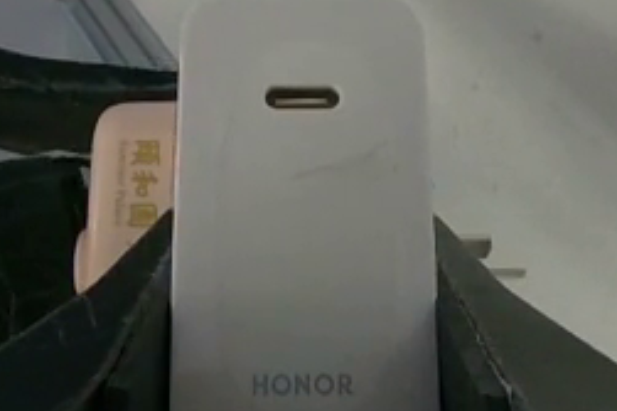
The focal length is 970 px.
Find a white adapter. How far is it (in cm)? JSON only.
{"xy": [303, 328], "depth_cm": 10.8}
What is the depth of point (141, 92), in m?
0.179
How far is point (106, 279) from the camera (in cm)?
11.0
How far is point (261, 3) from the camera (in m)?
0.122
